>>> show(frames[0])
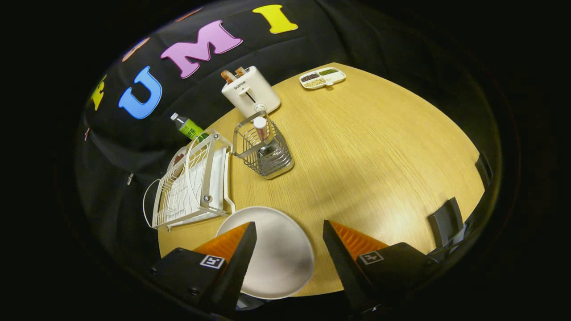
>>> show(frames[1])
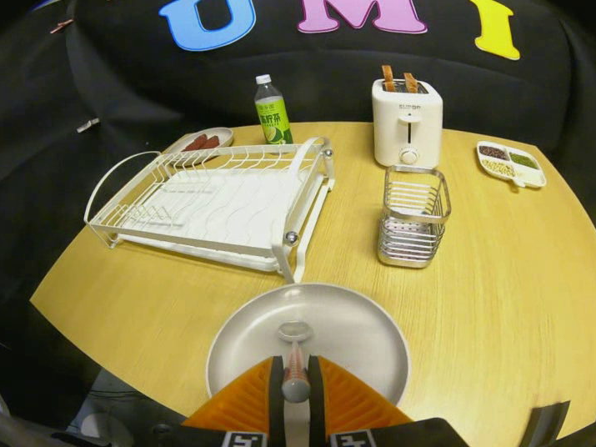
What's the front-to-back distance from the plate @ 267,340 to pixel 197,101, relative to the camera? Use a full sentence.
From the camera, pixel 197,101 is more distant than the plate @ 267,340 by 53.1 cm.
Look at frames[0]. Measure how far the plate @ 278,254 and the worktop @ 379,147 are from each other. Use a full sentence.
In the real scene, the plate @ 278,254 and the worktop @ 379,147 are separated by 24.7 cm, point to point.
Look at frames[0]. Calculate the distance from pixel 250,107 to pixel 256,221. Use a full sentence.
The real-world distance between pixel 250,107 and pixel 256,221 is approximately 32.1 cm.
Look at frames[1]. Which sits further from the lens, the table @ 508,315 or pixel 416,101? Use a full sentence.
Of the two, pixel 416,101 and the table @ 508,315, the farther is pixel 416,101.
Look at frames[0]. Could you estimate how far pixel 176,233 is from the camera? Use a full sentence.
Seen from the camera, pixel 176,233 lies at a depth of 33.9 cm.
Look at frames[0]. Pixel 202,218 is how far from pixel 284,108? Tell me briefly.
The distance of pixel 284,108 from pixel 202,218 is about 39.4 cm.
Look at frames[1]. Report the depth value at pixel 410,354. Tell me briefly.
Looking through the camera, pixel 410,354 is about 21.8 cm away.
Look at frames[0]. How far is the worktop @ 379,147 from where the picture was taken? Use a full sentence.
Relative to the camera, the worktop @ 379,147 sits at a depth of 20.2 cm.
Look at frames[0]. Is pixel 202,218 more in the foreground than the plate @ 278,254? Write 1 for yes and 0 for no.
0
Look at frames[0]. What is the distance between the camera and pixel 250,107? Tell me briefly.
Pixel 250,107 lies at roughly 35.6 cm from the camera.
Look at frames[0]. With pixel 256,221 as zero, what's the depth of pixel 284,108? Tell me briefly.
The extra depth of pixel 284,108 over pixel 256,221 is 16.4 cm.
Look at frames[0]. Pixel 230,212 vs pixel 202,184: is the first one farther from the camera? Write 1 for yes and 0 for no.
1
